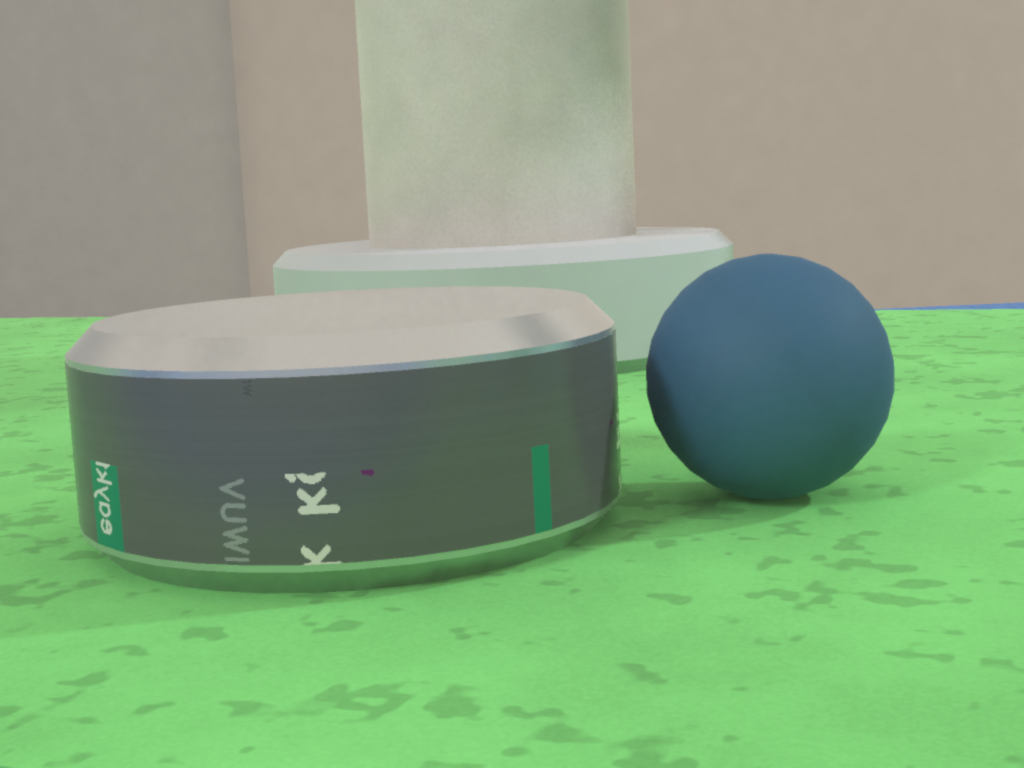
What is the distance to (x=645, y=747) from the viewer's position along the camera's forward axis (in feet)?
0.459

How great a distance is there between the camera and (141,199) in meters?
4.296

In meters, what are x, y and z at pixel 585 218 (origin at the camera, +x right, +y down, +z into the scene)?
(0.021, -0.047, 0.417)

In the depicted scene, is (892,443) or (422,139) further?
(422,139)

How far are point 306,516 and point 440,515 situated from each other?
0.018 m

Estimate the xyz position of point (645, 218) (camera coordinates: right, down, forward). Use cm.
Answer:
(34.6, -42.8, 380.2)

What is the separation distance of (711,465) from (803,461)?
14 millimetres

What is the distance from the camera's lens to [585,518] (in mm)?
213

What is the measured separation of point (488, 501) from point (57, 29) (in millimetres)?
4150

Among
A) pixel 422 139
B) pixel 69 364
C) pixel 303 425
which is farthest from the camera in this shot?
pixel 422 139

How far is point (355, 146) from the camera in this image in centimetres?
433.3

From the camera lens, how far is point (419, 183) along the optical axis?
1.360ft

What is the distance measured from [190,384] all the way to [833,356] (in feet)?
0.311

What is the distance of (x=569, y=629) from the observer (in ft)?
0.581

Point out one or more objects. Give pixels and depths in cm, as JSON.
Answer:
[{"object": "ball", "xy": [770, 376], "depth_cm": 22.0}]

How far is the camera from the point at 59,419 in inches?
14.31

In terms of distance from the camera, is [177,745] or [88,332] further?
[88,332]

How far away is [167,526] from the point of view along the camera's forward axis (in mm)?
199
